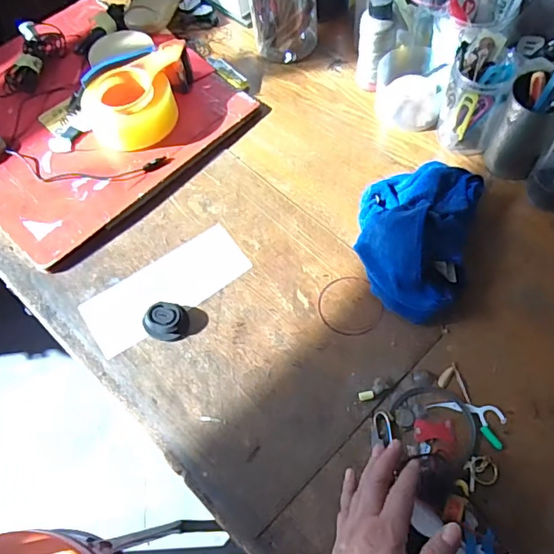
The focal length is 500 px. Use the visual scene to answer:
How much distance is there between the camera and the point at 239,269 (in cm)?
60.9

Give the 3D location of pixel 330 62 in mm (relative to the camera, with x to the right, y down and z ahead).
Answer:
(83, -332, 767)

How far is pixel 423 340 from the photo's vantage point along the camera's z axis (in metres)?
0.543

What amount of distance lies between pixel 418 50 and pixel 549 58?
6.45 inches

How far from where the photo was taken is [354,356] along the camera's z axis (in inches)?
21.32

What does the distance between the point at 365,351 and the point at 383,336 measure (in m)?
0.027

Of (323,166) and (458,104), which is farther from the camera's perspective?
(323,166)

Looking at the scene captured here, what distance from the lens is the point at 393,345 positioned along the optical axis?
1.785 feet

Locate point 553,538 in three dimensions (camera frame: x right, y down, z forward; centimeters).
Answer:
(23.7, 22.4, 42.6)

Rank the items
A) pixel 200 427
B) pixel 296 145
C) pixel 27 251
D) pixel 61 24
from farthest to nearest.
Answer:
pixel 61 24 → pixel 296 145 → pixel 27 251 → pixel 200 427

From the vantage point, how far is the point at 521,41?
0.656 metres

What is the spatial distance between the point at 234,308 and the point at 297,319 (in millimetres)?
75

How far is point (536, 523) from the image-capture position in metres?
0.441

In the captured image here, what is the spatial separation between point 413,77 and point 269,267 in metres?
0.352

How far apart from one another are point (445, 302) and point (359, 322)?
0.096 m

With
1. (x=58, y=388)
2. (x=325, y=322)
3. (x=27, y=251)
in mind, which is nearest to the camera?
(x=325, y=322)

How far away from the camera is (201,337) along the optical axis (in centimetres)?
56.5

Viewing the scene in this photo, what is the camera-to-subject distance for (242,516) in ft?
1.541

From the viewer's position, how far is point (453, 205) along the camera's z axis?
57.6 centimetres

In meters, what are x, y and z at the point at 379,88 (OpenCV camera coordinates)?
(0.141, -0.260, 0.687)

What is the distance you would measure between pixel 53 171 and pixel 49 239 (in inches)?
4.64

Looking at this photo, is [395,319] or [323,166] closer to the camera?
[395,319]

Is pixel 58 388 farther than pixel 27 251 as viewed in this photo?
Yes
